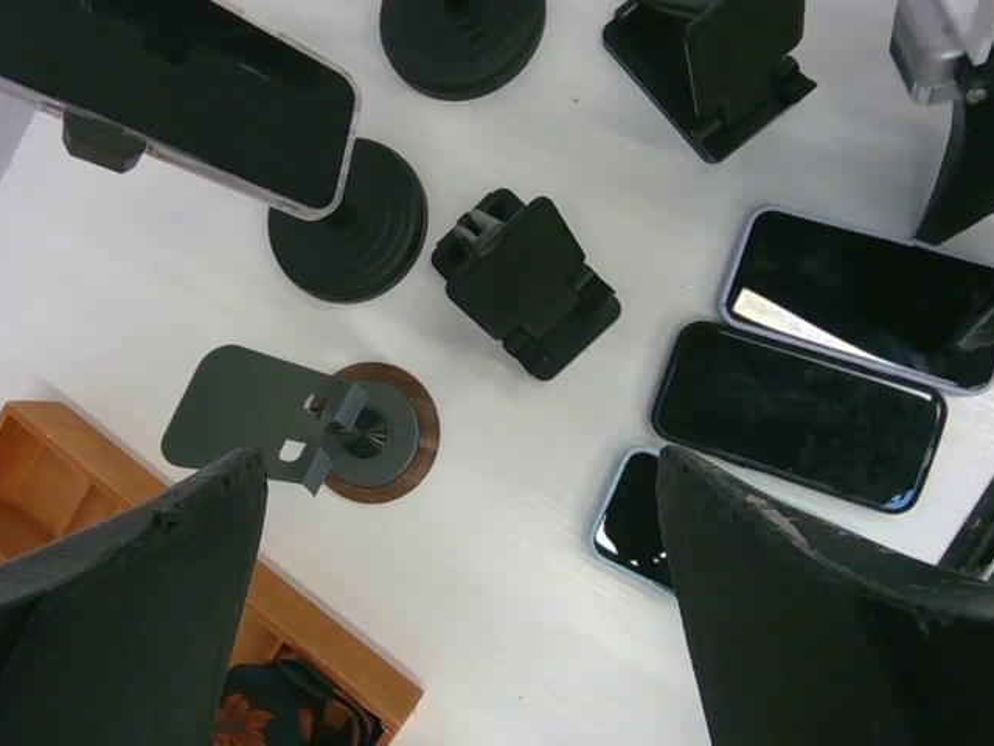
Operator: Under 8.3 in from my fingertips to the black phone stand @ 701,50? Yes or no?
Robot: No
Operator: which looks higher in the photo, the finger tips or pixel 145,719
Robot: The finger tips
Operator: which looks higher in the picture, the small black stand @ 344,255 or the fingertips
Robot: The small black stand @ 344,255
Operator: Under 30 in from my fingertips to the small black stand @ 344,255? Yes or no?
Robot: Yes
